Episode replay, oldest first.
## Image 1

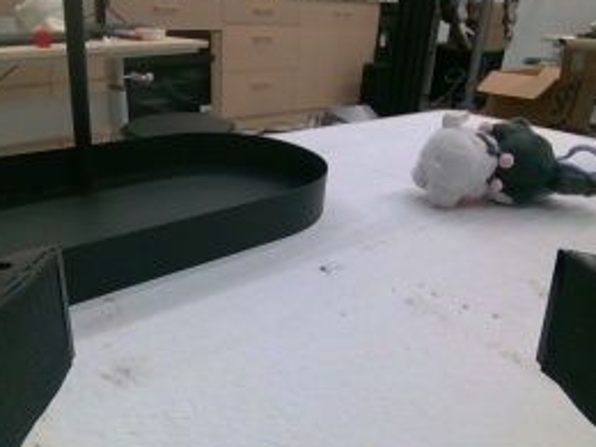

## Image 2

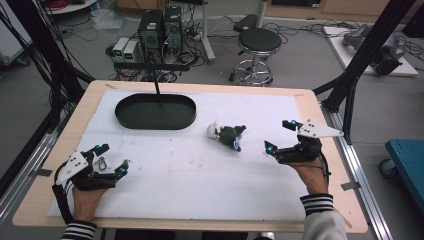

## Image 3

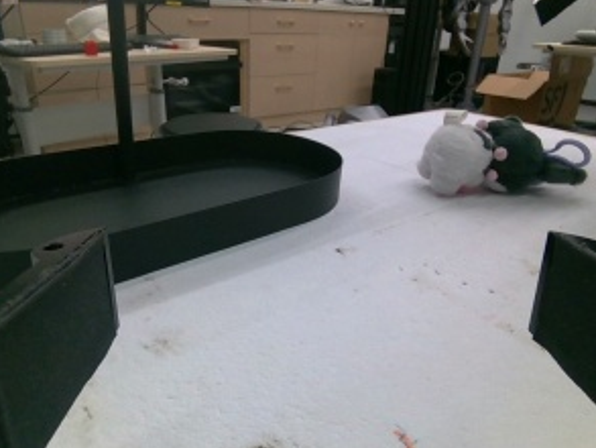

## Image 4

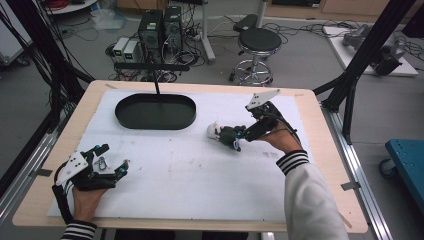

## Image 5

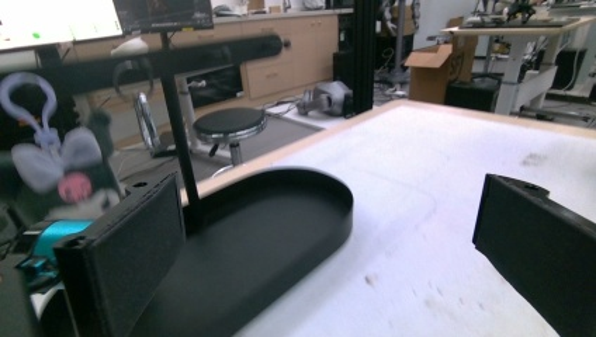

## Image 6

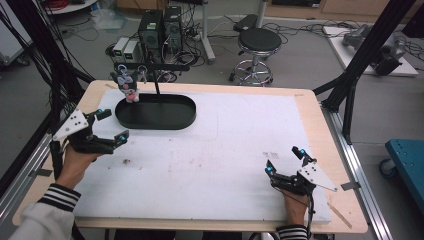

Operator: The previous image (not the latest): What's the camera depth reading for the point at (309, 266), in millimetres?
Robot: 272
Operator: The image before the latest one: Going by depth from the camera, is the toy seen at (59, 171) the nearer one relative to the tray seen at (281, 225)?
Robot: Yes.
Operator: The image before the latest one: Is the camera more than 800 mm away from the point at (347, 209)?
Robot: No.
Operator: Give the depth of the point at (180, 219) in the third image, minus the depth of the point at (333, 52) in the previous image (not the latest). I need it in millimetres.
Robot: -3023
